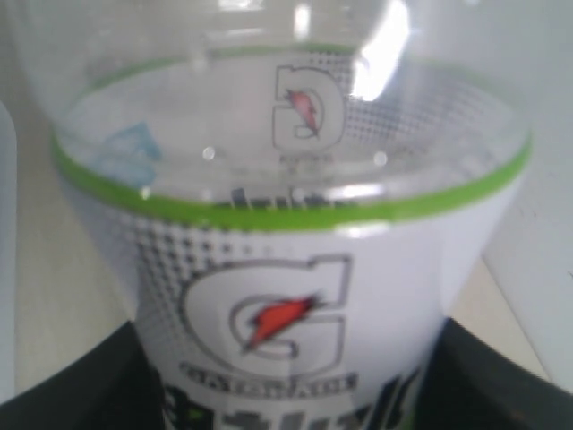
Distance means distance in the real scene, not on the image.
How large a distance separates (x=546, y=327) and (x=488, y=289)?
0.130 feet

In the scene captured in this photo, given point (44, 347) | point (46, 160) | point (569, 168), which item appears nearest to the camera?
point (44, 347)

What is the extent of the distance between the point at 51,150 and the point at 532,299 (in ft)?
0.906

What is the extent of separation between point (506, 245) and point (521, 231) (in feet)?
0.047

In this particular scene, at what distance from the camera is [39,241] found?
6.89 inches

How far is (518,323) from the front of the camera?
0.285 meters

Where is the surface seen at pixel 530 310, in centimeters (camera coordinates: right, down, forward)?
(15.1, 6.9, 27.4)

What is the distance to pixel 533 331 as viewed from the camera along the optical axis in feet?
0.906

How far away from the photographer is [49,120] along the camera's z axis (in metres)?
0.196

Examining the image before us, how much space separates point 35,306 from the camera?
0.164 meters

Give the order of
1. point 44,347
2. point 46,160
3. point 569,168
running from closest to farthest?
point 44,347 < point 46,160 < point 569,168

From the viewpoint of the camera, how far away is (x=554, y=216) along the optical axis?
25.1cm

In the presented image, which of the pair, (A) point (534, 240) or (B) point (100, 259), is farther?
(A) point (534, 240)

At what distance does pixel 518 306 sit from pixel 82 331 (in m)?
0.251

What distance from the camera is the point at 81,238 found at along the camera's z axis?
0.603 feet

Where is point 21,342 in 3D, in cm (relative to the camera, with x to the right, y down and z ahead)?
(-9.3, 5.1, 15.7)

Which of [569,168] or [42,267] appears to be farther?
[569,168]

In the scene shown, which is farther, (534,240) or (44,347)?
(534,240)

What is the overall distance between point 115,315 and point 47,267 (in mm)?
32

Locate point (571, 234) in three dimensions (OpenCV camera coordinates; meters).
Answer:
(0.158, 0.020, 0.246)

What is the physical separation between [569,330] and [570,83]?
5.45 inches

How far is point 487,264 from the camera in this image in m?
0.295

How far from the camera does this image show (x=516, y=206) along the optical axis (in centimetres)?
27.0
